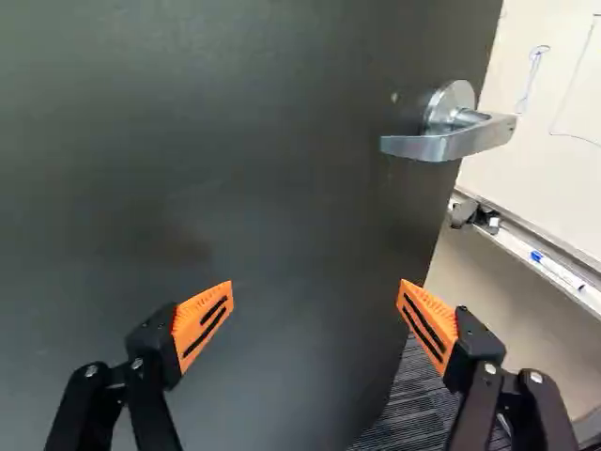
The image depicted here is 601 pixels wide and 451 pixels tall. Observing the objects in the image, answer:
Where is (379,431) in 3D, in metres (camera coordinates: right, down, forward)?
(0.254, 0.707, 0.793)

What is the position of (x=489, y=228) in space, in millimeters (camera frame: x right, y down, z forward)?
(531, -17, 654)

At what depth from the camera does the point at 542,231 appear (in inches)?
21.48

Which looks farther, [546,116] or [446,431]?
[446,431]

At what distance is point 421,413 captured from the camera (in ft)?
2.73

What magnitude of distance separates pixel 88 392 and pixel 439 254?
4.140ft

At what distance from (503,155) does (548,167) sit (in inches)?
5.00

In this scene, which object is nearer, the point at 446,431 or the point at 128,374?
the point at 128,374

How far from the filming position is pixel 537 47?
496mm

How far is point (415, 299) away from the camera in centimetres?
14.7

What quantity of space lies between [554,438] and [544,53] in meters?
0.78

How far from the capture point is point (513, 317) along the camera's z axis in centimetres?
77.0

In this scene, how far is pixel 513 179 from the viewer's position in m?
0.61

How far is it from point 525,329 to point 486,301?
0.15m

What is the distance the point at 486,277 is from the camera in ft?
2.83

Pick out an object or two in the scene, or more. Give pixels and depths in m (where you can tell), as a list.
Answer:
- handle (452, 135)
- whiteboard (553, 85): 0.479 m

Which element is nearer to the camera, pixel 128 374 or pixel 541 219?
pixel 128 374

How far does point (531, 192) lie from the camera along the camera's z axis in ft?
1.85
